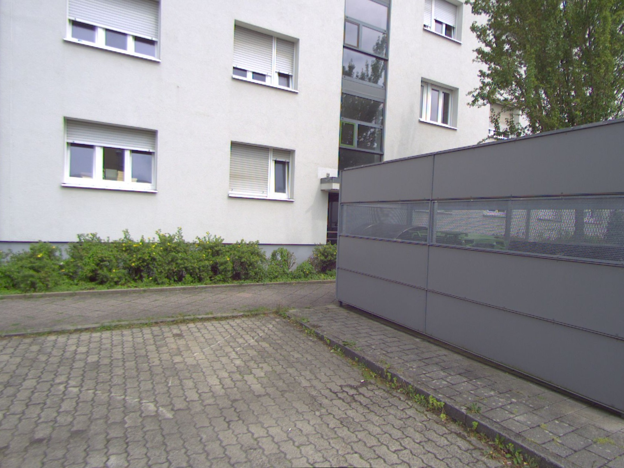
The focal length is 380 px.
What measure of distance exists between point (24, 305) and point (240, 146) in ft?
19.0

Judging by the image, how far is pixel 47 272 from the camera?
6796 mm

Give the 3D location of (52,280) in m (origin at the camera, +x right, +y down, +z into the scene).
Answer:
(-4.55, 0.79, 7.01)

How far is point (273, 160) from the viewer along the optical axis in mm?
10594

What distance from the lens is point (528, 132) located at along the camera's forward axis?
137 inches

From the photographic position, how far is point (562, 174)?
3.24m

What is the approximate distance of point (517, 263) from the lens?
3597mm

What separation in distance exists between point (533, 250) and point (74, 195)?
8497mm

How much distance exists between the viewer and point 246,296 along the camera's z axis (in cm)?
668

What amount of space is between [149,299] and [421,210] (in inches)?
177

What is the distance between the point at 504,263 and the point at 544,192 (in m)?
0.75

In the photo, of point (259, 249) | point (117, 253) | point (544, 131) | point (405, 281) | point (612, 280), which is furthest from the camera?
point (259, 249)

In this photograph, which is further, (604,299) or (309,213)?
(309,213)

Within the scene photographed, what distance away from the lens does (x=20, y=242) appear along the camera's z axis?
7.92 meters

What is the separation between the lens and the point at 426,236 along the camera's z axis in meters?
4.69

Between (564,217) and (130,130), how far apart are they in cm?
864

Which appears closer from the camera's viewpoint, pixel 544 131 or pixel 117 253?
pixel 544 131

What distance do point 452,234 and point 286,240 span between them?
21.5ft

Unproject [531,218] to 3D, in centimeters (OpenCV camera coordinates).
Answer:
(205, -14, 348)

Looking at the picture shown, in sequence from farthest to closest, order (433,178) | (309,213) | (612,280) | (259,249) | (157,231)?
1. (309,213)
2. (259,249)
3. (157,231)
4. (433,178)
5. (612,280)

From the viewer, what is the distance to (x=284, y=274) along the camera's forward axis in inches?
338

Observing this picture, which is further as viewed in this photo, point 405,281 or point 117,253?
point 117,253

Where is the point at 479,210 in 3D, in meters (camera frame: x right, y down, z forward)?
(1.80, -0.24, 4.03)
